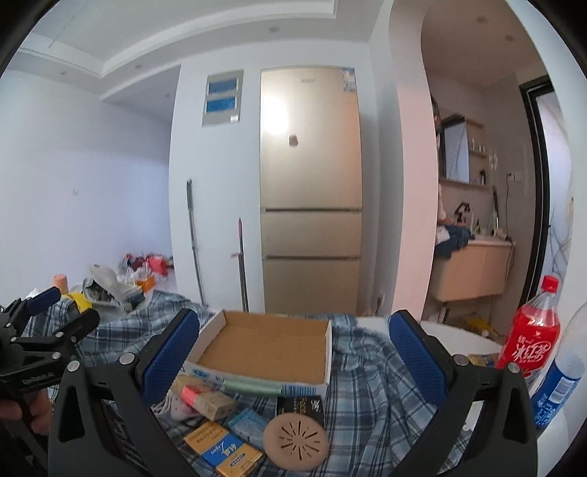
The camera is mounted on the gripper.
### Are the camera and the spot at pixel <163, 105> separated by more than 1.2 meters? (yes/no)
yes

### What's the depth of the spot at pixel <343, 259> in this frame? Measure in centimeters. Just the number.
115.2

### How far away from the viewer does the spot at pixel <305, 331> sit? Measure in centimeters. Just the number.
45.0

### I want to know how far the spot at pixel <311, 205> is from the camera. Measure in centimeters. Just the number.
111.3

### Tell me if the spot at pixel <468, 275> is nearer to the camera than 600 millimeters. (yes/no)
no

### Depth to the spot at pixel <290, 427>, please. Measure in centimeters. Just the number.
19.9

